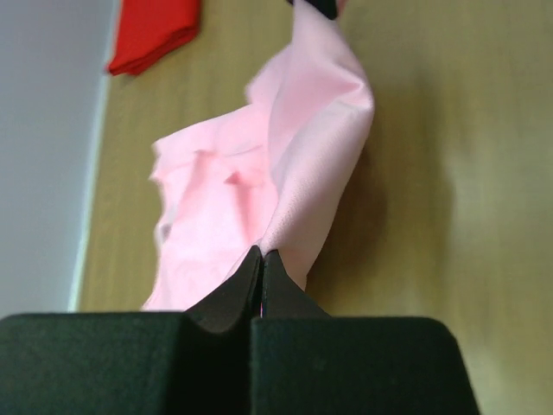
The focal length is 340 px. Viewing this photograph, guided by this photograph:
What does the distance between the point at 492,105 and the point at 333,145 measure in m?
0.157

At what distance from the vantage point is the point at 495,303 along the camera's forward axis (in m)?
0.218

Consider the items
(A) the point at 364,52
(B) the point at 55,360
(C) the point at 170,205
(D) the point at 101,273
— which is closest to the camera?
(B) the point at 55,360

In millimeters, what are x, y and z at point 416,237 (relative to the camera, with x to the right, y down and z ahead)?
(104, 19, 255)

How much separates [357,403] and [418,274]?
0.796 feet

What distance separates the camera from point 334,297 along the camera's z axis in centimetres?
28.6

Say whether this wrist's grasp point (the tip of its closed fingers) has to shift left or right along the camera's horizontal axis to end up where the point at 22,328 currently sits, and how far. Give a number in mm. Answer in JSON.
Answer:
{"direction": "left", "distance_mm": 19}

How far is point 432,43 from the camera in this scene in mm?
273

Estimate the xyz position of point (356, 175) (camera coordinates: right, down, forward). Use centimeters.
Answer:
(6.7, -3.1, 29.3)

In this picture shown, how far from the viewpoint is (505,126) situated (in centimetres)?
23.1

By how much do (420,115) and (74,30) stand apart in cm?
68.1

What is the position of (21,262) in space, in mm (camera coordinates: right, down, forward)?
(-414, 81, 537)

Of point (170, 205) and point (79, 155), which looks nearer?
point (170, 205)

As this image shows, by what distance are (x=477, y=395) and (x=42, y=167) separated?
0.672 metres

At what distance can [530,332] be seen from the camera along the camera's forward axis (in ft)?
0.672

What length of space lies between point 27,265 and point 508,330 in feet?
2.117

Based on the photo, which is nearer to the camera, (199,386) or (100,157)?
(199,386)

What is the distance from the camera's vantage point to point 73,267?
0.598 metres

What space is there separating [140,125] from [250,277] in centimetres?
50.7

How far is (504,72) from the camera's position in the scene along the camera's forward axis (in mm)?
238

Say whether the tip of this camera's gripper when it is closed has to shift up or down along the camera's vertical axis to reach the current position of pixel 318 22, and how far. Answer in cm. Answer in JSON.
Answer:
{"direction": "up", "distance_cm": 12.8}

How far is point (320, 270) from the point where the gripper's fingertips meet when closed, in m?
0.159

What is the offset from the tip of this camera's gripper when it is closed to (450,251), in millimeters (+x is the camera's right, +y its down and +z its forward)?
(129, 9, 90)

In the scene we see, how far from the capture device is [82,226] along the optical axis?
60.8cm

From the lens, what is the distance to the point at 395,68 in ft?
0.948

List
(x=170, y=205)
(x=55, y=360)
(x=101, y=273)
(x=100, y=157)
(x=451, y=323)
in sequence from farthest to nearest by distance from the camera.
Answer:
(x=100, y=157)
(x=101, y=273)
(x=170, y=205)
(x=451, y=323)
(x=55, y=360)
